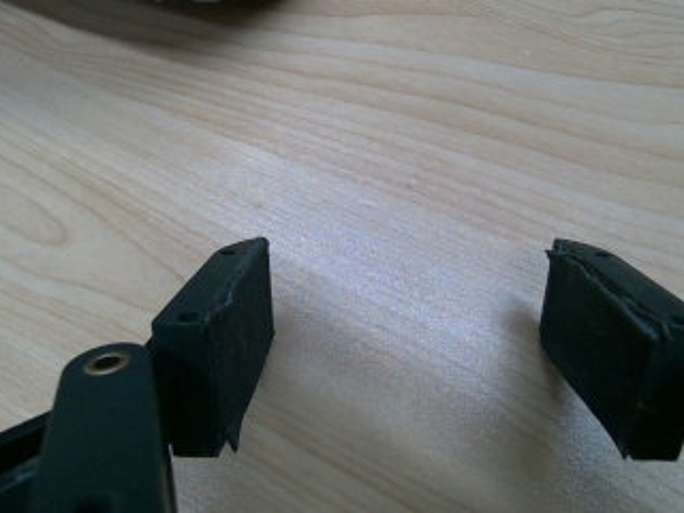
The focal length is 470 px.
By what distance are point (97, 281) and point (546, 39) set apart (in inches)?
6.11

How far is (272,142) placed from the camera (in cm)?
13.6

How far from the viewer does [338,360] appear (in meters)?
0.10

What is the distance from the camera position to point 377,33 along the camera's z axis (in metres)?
0.16

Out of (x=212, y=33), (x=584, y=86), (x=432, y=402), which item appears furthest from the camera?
(x=212, y=33)

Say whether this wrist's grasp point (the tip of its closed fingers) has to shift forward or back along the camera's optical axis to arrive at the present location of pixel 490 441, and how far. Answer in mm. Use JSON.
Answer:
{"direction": "back", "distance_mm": 18}

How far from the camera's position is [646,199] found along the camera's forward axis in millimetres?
119

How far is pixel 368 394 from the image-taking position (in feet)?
0.33

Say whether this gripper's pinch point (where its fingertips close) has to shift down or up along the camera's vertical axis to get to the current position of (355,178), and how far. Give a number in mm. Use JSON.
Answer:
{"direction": "up", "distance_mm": 28}

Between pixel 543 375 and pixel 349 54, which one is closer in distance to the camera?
pixel 543 375

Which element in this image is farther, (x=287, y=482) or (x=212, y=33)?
(x=212, y=33)

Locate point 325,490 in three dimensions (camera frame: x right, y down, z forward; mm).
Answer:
(-3, 46, 91)

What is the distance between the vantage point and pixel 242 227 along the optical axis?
12.2 centimetres

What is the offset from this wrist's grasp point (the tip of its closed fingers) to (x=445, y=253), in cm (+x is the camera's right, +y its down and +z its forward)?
(1.1, -0.7, 0.3)

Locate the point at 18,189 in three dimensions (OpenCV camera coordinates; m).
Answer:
(-0.089, -0.019, 0.132)

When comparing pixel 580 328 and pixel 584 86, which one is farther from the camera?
pixel 584 86

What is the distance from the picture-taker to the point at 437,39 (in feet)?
0.51

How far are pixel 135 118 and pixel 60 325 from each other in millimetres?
66

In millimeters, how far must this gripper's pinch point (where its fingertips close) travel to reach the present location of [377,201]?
25

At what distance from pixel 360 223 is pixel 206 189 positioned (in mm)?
44

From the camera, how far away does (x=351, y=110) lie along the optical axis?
0.14m

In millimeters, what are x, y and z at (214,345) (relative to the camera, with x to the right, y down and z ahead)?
(-18, 13, 68)

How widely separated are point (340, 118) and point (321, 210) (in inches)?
1.32

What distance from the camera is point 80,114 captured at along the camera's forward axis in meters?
0.14

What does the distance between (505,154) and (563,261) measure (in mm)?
60

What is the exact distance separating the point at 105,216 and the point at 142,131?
3.0 cm

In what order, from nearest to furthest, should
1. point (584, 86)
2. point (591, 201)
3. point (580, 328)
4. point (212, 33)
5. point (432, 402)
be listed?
point (580, 328) → point (432, 402) → point (591, 201) → point (584, 86) → point (212, 33)
